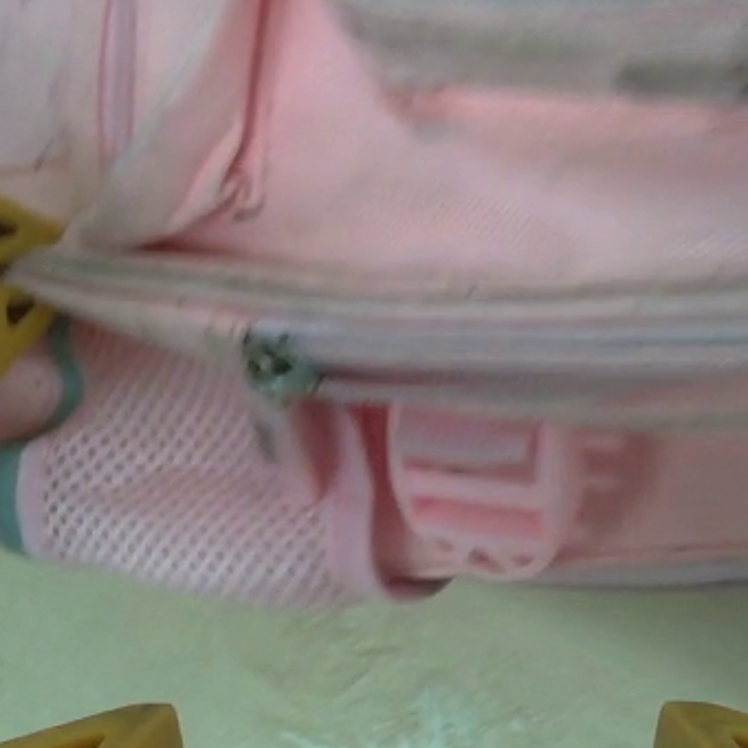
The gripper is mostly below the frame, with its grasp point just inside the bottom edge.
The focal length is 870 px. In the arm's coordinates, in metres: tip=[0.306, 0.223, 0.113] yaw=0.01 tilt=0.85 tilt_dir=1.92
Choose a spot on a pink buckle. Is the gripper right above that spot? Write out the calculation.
Pink buckle: pixel (474, 502)
Spot straight below the gripper: (586, 733)
Gap right in the picture ≈ -0.007 m
Gap up in the picture ≈ 0.038 m
Picture right, in the arm's axes = (cos(yaw), sin(yaw)) = (cos(0.01), sin(0.01)) = (1.000, 0.010)
Picture up, in the arm's axes = (-sin(yaw), cos(yaw)) = (-0.010, 1.000)
Move = gap right × picture right + gap up × picture up = -0.007 × (1.000, 0.010) + 0.038 × (-0.010, 1.000) = (-0.007, 0.038) m
Goal = tip + move = (0.306, 0.223) + (-0.007, 0.038) = (0.299, 0.261) m
Distance to move = √((-0.007)² + 0.038²) = 0.039 m
Lined up (within 0.02 m)? 0.039 ≥ 0.02, so no
